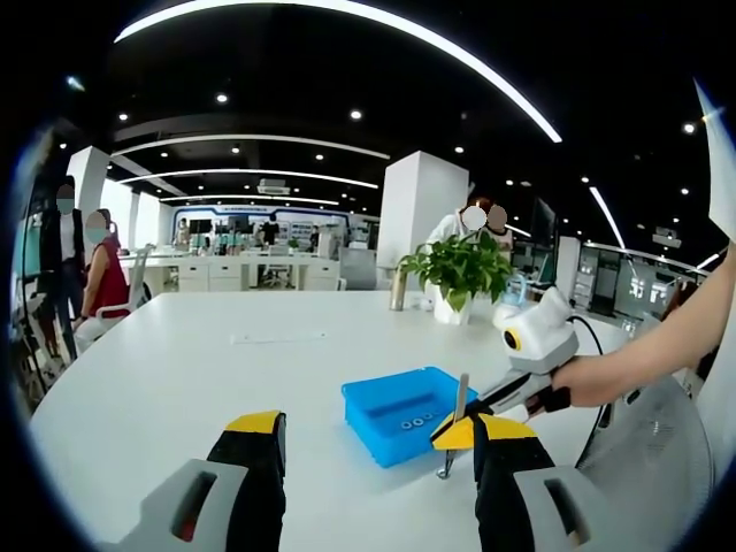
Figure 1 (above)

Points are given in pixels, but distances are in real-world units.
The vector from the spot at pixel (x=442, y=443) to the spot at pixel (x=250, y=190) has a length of 6.0 metres.
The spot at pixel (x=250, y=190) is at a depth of 4.6 metres.
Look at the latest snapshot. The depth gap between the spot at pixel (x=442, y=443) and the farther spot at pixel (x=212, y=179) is 3.7 metres.
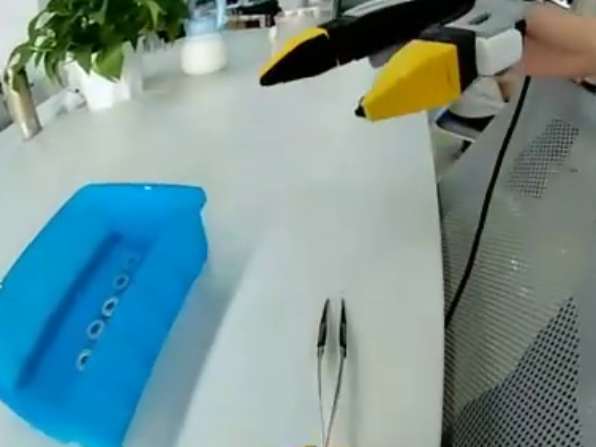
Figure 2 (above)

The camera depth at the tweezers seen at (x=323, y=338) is 0.2 metres.
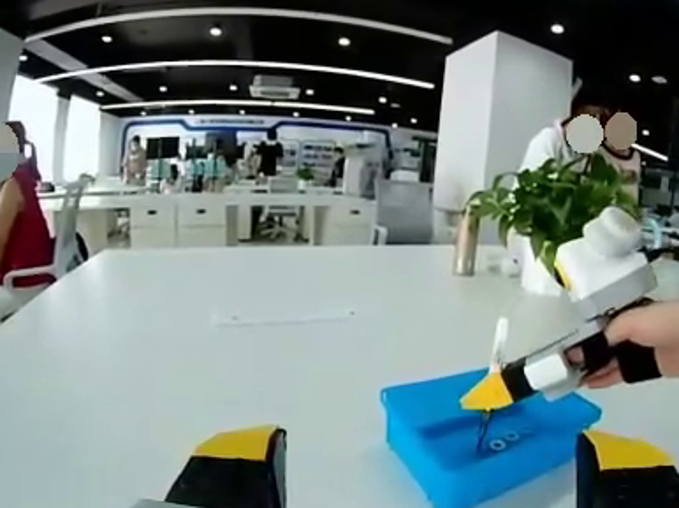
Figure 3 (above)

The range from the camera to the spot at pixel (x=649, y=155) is 3.9 metres.
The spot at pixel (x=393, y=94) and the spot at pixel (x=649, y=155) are 3.9 metres apart.
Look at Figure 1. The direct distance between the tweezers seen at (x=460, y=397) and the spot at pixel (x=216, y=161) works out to 5.1 metres.
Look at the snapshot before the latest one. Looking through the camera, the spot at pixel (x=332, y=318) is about 0.2 metres away.
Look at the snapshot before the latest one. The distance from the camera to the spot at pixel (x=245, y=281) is 0.2 metres.
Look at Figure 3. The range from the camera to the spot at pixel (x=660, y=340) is 0.2 metres.
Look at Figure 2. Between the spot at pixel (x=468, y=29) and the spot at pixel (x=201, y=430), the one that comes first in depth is the spot at pixel (x=468, y=29).
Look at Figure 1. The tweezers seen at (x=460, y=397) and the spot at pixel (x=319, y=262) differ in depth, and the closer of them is the tweezers seen at (x=460, y=397).
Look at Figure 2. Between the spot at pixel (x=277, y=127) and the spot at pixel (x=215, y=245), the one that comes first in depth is the spot at pixel (x=215, y=245).
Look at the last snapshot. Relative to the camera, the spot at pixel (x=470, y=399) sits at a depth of 0.3 metres.
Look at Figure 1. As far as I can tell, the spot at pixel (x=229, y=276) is 2.2 metres from the camera.
